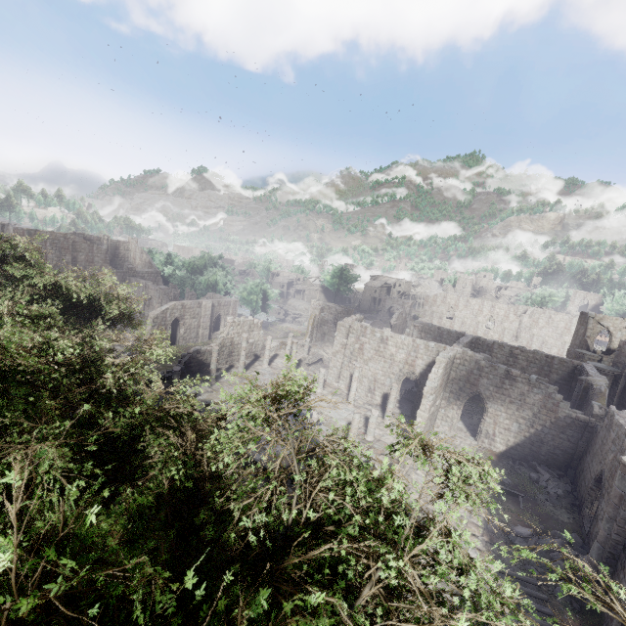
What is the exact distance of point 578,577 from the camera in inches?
529

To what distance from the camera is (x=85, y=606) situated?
196 cm

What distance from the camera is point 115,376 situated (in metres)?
10.5

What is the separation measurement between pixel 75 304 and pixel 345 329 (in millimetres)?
20939

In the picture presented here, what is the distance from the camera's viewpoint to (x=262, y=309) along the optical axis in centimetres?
5491

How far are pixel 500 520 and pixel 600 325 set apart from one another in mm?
32661

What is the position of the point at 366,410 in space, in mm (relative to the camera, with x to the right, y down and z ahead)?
(4708, 8595, 27641)

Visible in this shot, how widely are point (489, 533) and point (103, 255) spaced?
57.3 m

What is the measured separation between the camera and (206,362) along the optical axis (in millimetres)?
30000

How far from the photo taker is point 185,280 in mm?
61438

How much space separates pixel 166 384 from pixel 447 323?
63203mm

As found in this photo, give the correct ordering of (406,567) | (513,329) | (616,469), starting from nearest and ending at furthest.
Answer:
(406,567) → (616,469) → (513,329)

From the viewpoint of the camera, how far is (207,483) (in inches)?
232

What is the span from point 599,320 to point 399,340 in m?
27.9

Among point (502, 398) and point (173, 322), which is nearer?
point (502, 398)

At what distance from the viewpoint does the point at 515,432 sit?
76.0 ft

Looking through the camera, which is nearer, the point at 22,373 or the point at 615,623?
the point at 22,373

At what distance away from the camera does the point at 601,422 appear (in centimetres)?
1902

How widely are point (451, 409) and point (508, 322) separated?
48.6 metres

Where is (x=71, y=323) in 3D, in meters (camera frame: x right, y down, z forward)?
(-11.36, 0.48, 14.75)

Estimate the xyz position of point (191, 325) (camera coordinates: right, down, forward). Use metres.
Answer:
(-16.28, 1.63, 41.84)

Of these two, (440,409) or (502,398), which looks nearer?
(502,398)

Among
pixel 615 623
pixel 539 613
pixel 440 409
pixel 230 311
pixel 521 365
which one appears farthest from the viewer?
pixel 230 311
